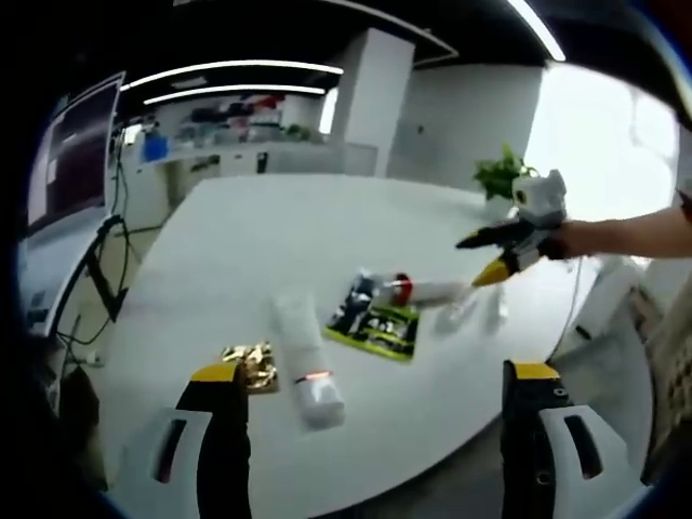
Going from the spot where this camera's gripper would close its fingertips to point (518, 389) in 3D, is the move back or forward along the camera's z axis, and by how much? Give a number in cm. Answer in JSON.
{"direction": "back", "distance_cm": 5.6}

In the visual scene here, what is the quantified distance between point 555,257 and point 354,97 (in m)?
2.726

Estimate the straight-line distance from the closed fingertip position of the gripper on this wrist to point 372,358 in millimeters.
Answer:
149

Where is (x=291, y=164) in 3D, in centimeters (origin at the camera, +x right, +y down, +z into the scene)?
(-43.8, -57.4, 116.8)

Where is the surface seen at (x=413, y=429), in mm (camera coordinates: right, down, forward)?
(46, 166, 187)

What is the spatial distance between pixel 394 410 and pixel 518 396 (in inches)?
6.88

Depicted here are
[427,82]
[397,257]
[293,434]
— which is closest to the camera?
[293,434]

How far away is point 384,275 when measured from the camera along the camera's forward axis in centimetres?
41.5

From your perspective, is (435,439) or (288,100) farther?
(288,100)

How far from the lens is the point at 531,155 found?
1753mm

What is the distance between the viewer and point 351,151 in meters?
1.844

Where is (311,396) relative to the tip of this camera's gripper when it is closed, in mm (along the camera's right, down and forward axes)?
(-49, 69, 58)

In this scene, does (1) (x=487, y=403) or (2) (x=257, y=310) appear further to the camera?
(2) (x=257, y=310)

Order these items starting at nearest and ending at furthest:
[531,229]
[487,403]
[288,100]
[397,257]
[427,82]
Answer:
[487,403] < [531,229] < [397,257] < [427,82] < [288,100]

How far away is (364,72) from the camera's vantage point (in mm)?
1969

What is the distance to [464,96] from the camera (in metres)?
2.154

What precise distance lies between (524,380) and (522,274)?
59.9cm

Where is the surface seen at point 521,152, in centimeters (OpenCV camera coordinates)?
(164.3, -120.7, 183.5)

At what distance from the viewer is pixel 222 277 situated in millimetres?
324

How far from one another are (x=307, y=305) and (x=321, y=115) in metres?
5.526

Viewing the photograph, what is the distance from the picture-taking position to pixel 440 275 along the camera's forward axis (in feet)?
1.492

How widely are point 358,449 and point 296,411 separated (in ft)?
0.231

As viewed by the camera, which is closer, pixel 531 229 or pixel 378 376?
pixel 378 376

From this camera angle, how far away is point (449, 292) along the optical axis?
1.231 ft

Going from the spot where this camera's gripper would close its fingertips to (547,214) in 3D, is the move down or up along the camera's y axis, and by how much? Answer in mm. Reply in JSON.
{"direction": "up", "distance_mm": 118}

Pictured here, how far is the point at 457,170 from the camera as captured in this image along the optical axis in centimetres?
259.5

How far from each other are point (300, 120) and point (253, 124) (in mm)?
1095
